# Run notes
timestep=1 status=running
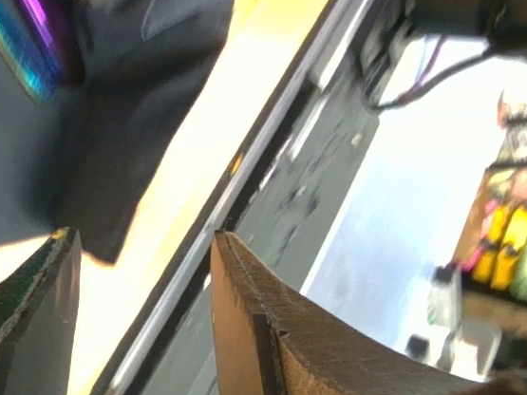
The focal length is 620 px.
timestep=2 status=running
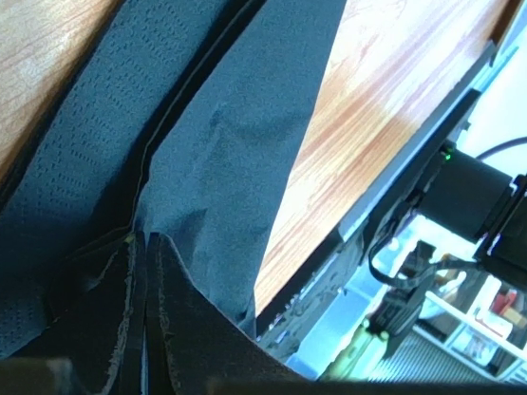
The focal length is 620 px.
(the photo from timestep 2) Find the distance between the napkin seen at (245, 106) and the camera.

15.2 centimetres

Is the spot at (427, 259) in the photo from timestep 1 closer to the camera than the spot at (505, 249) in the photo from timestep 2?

no

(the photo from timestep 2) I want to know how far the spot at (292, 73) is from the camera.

16.3 centimetres

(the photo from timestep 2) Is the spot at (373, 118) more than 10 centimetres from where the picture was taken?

yes

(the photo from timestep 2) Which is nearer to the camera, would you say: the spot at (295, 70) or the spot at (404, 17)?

the spot at (295, 70)

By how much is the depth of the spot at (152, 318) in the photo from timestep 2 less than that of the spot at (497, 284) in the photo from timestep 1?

397.5 centimetres

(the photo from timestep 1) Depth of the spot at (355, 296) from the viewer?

59.7 centimetres

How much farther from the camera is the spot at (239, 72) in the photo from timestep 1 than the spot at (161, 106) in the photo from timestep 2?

21.1 centimetres

